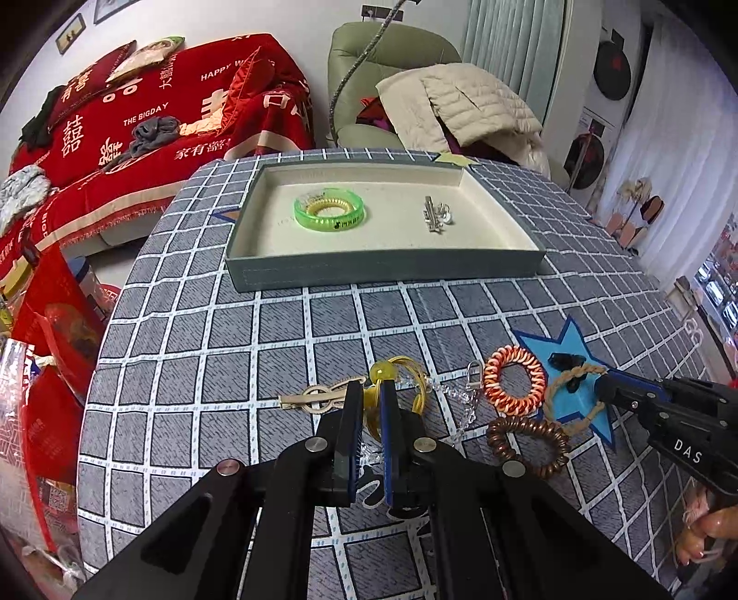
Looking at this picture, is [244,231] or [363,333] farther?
[244,231]

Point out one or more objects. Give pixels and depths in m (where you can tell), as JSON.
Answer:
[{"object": "green armchair", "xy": [369, 60]}, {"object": "green bangle", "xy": [331, 213]}, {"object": "grey tray", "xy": [383, 273], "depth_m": 0.229}, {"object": "brown coil tie", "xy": [498, 434]}, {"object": "beige hair clip", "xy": [314, 397], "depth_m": 0.164}, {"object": "clear bead chain", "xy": [468, 417]}]

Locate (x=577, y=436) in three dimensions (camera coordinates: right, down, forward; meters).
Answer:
(0.151, 0.089, 0.156)

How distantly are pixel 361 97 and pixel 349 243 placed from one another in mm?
1097

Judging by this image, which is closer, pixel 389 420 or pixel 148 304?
pixel 389 420

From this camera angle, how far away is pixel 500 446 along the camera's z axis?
0.460ft

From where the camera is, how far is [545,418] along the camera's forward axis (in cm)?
16.2

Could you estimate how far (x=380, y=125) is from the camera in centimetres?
82.0

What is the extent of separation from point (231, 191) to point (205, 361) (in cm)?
27.2

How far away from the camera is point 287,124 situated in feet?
2.467

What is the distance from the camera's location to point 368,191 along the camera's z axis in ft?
1.122

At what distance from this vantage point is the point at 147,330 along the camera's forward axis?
0.179 metres

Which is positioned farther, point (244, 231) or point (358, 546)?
point (244, 231)

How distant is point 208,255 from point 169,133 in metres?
1.233

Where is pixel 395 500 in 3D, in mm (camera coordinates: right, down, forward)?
(6, 49, 64)

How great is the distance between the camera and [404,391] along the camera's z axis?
0.176m

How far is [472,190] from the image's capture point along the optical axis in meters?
0.359

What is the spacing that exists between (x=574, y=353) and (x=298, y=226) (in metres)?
0.292
